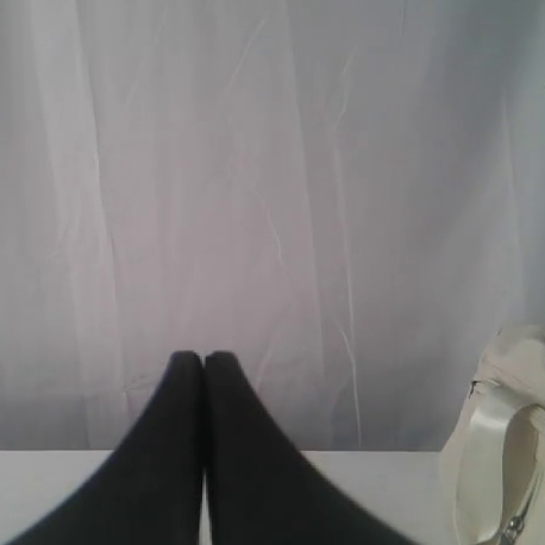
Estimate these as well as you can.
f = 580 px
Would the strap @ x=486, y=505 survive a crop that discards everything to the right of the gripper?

No

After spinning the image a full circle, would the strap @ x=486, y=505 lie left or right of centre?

Right

